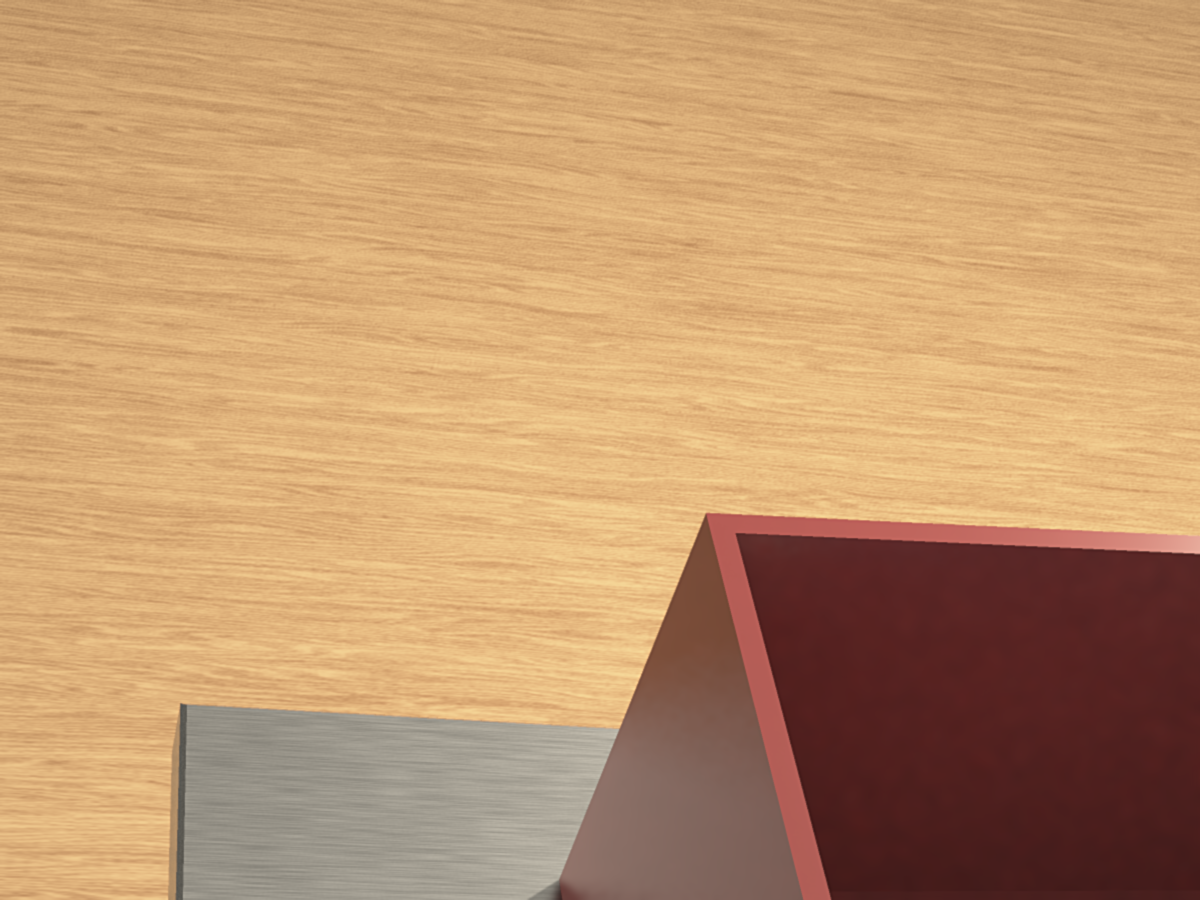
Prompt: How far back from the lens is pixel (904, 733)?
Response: 0.65 metres

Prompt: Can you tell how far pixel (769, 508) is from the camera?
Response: 2.18 metres

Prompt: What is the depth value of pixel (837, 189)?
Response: 2.58 metres

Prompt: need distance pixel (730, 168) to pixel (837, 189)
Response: 0.13 metres

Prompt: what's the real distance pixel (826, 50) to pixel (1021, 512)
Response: 0.78 metres

